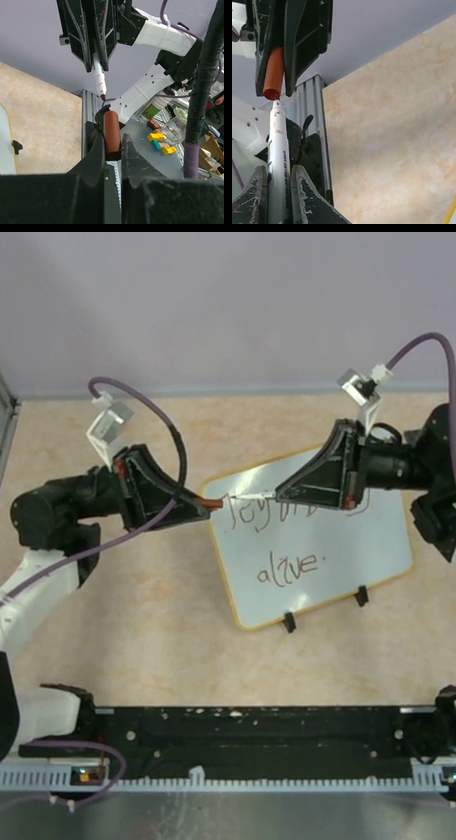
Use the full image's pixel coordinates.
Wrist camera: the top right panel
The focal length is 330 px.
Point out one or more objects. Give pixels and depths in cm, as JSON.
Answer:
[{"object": "white marker", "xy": [277, 143], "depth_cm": 14.8}]

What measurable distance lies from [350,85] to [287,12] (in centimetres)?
56.7

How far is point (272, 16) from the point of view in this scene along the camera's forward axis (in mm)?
225

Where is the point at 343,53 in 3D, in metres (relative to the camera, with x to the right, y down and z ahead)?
(-0.004, -0.146, 0.845)

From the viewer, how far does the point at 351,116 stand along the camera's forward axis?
720 millimetres

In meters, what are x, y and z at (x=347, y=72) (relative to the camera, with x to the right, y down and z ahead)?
(0.006, -0.103, 0.887)

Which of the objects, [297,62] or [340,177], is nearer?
[297,62]

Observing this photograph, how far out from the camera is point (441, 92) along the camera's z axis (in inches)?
24.82

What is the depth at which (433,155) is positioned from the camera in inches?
21.90

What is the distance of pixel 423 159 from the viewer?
0.561 m

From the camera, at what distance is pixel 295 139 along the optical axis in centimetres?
58.6

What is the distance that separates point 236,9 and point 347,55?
490mm

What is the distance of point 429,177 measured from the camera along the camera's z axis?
0.535 m

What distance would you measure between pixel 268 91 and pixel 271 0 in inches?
2.82

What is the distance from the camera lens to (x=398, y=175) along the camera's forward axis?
22.31 inches

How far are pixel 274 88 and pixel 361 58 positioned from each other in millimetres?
683

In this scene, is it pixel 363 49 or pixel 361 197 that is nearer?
pixel 361 197

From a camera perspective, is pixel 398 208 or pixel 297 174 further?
pixel 398 208
